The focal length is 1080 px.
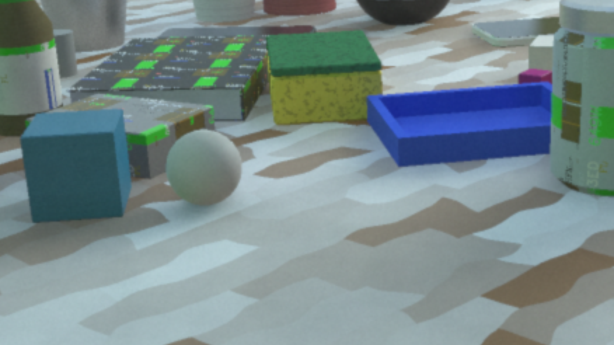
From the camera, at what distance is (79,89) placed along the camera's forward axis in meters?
0.74

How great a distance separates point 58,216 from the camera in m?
0.56

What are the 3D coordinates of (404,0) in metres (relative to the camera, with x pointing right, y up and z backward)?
(0.089, 0.157, -0.993)

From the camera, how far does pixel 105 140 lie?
1.817 ft

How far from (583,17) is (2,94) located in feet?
1.25

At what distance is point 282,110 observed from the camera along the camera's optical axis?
2.339 ft

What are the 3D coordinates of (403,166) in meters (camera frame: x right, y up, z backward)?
(0.055, 0.004, -0.623)

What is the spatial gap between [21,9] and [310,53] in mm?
190

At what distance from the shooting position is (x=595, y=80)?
21.18 inches

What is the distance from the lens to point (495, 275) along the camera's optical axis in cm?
47.3

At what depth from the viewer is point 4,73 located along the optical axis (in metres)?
0.71

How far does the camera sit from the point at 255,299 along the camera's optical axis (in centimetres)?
46.3

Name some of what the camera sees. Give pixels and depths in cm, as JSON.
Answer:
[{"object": "block", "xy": [76, 166], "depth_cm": 55.7}, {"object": "sponge", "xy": [321, 76], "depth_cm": 70.8}, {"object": "bottle", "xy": [17, 55], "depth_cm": 70.6}]
